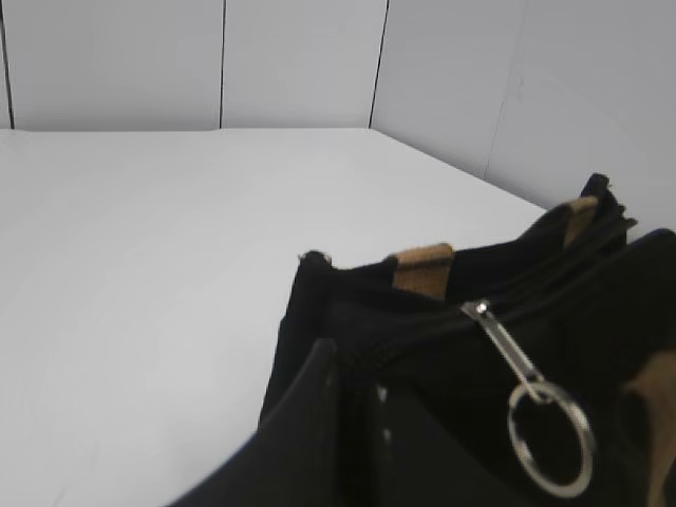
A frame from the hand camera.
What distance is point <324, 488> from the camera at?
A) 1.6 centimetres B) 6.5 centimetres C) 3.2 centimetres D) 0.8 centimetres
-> B)
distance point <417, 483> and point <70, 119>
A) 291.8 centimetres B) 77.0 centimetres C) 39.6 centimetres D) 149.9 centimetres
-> B)
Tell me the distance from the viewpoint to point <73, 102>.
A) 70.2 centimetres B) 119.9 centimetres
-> A)
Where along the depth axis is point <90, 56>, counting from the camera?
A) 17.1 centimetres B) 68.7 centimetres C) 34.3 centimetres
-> B)
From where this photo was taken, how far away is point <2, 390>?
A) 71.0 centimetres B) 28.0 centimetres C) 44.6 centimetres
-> B)
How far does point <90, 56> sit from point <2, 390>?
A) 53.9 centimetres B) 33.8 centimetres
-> A)
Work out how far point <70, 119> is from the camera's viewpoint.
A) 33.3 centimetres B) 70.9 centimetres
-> B)
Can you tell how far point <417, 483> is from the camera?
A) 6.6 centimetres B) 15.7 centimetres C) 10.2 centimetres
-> A)
